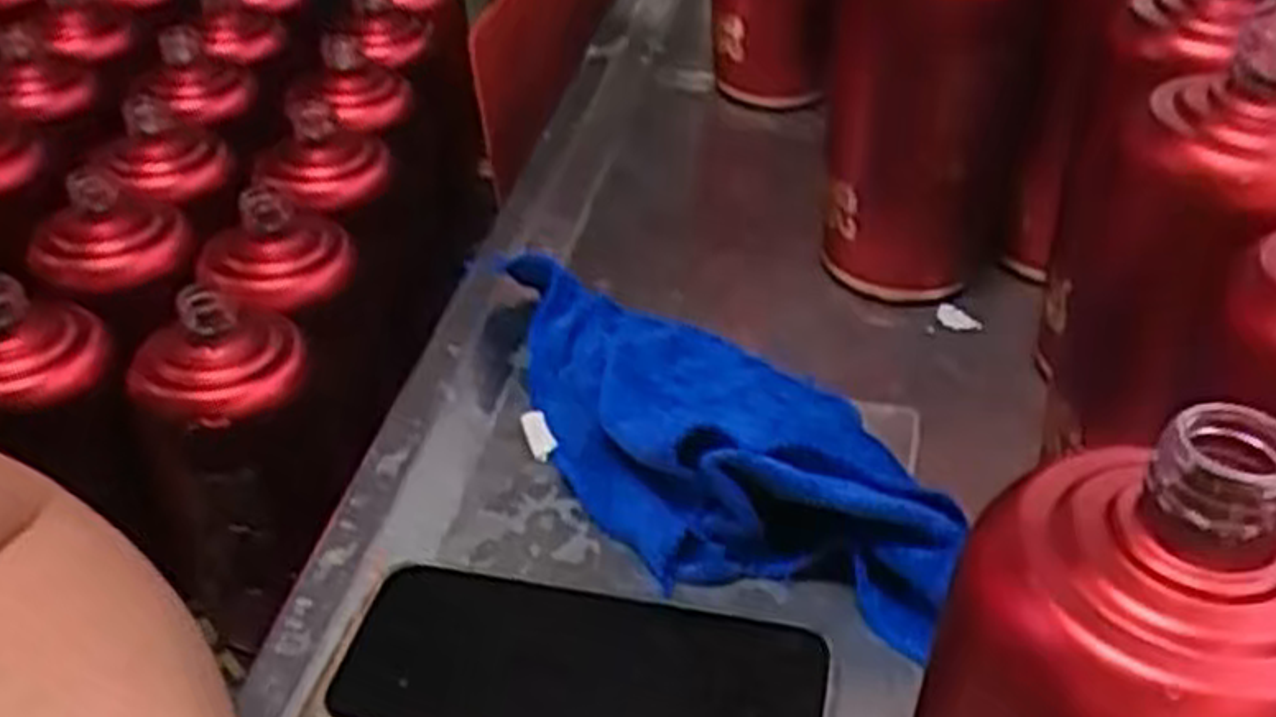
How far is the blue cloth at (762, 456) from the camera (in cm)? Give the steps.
Endpoints: (499, 262), (926, 660)
True span: about 22.6 cm
Apparent span = sqrt((926 - 499)^2 + (660 - 262)^2) = 584 px
Focal length: about 1250 px
Distance from the camera = focal length * true span / apparent span = 1250 * 22.6 / 584 = 48.4 cm
